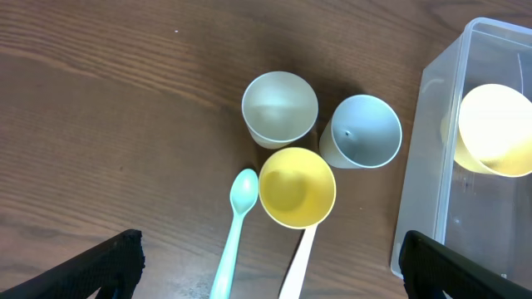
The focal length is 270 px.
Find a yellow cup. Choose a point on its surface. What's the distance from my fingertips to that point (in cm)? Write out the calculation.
Where the fingertips would meet: at (264, 245), depth ≈ 9.5 cm
Yellow cup: at (494, 142), depth ≈ 34.8 cm
Forward = object depth - fingertip depth = 34.8 - 9.5 = 25.3 cm
Right of the fingertips ≈ 29.7 cm
Down from the fingertips ≈ -4.3 cm
Distance = √(forward² + right² + down²) = √(25.3² + 29.7² + (-4.3)²) = 39.3 cm
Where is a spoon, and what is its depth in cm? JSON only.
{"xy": [244, 189], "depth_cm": 32.7}
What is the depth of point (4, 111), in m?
0.327
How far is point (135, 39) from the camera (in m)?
0.362
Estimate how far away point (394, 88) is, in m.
0.385
